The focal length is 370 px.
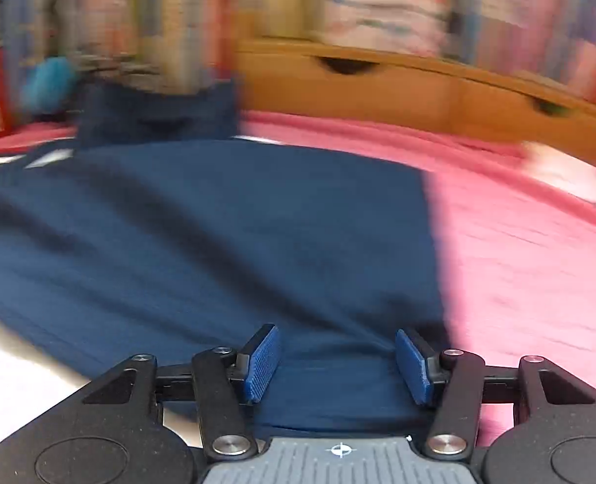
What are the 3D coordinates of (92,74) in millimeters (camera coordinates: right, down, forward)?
(-275, -217, 392)

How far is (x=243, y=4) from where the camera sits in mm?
354

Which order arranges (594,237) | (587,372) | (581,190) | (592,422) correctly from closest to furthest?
(592,422)
(587,372)
(594,237)
(581,190)

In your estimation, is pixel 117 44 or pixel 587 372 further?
pixel 117 44

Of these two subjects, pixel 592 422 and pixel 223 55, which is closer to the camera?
pixel 592 422

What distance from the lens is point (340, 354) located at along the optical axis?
131 mm

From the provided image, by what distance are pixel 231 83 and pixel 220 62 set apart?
0.338 feet

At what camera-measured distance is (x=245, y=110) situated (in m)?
0.395

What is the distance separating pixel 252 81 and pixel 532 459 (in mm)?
405

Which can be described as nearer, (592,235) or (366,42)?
(592,235)

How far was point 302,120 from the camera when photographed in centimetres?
35.4

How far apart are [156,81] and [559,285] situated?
46.5 cm

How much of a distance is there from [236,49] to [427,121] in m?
0.225

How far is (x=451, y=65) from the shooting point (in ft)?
1.108

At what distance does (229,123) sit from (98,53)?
0.904 feet

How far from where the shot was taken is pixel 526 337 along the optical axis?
0.155 metres

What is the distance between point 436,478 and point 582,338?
17.1 centimetres

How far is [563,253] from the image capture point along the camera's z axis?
0.684 ft

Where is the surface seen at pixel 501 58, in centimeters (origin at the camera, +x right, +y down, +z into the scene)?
(22.7, -21.6, 33.7)

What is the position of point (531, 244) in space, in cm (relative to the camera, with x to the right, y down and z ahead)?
(15.9, 0.1, 21.4)

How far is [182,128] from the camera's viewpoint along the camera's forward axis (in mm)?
282

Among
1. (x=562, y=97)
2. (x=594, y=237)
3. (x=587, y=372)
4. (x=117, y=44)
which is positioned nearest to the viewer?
(x=587, y=372)

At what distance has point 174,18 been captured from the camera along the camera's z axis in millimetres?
371
